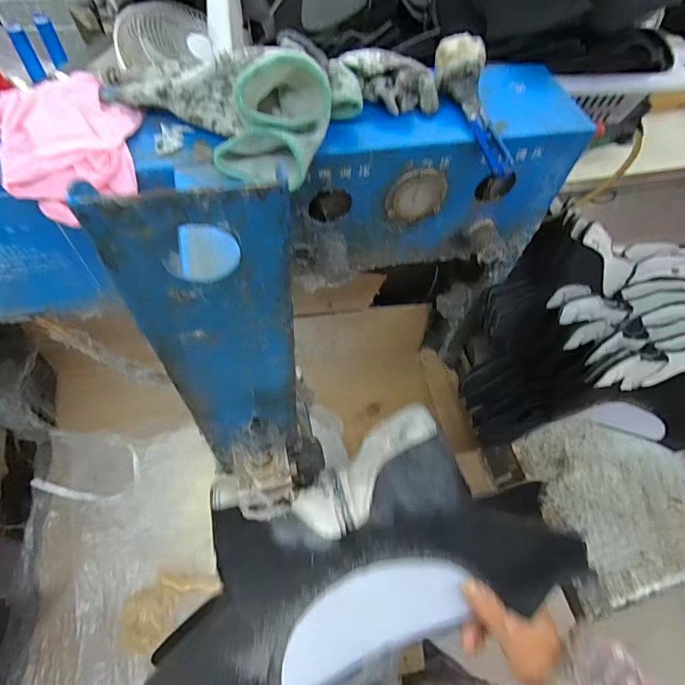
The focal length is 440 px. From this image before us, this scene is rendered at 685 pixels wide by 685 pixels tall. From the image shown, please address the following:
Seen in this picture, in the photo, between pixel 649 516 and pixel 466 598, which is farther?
pixel 649 516

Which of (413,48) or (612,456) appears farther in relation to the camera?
(612,456)

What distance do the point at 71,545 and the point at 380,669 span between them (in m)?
0.43

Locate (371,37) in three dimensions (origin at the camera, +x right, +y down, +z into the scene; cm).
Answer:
(2.8, -29.5, 42.1)

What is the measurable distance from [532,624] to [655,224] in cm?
90.1

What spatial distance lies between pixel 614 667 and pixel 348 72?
1.725 ft

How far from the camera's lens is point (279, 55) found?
288 millimetres

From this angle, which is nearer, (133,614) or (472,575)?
(472,575)

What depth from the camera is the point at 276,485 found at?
0.28 meters

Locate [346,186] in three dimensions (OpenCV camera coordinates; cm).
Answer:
(0.4, -13.6, 37.8)

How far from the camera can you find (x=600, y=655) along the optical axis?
35.4 cm

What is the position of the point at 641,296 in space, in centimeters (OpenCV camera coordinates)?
(39.4, -6.0, 57.4)

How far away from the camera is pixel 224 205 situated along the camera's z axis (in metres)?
0.13

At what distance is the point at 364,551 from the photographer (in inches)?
16.06

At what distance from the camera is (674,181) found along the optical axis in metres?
0.93

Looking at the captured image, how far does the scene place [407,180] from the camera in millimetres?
384

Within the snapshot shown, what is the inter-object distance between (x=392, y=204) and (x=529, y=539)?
1.047ft

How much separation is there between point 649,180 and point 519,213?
718mm

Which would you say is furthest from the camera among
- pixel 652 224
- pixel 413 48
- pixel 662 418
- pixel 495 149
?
pixel 652 224

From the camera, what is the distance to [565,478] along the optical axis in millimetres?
610

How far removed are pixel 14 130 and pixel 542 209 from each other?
0.47m

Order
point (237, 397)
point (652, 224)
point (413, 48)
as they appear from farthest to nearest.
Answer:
point (652, 224)
point (413, 48)
point (237, 397)

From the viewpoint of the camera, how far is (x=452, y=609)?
387 mm
